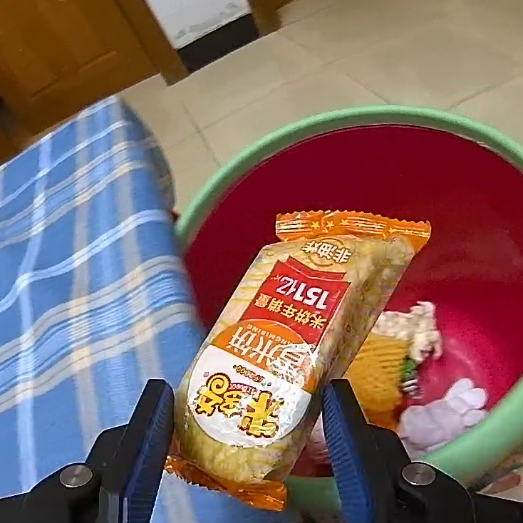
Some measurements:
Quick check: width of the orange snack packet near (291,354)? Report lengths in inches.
about 1.5 in
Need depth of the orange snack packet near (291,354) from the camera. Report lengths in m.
about 0.115 m
